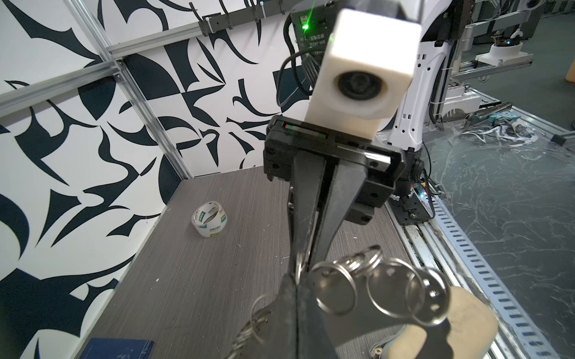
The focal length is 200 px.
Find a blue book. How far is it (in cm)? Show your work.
Location: (102, 348)
Edge pixels: (84, 348), (151, 348)
Span in the image = 151 - 84 = 67 px
Real span ≈ 13.6 cm
Depth = focal length * real span / span in the image = 200 * 13.6 / 67 = 40.6 cm
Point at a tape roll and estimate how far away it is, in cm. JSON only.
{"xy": [208, 218], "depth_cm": 58.8}
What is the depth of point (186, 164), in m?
0.86
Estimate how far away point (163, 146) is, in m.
0.78
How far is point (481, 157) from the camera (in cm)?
58.5
